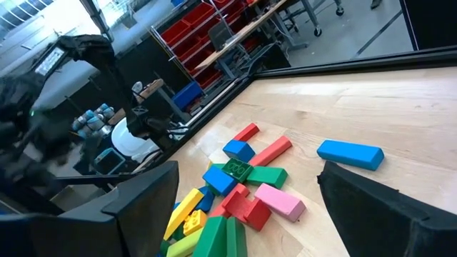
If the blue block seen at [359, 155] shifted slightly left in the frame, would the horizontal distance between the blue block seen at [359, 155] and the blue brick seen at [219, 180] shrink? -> yes
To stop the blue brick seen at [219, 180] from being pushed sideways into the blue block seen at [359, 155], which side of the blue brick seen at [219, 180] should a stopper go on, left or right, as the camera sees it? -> right
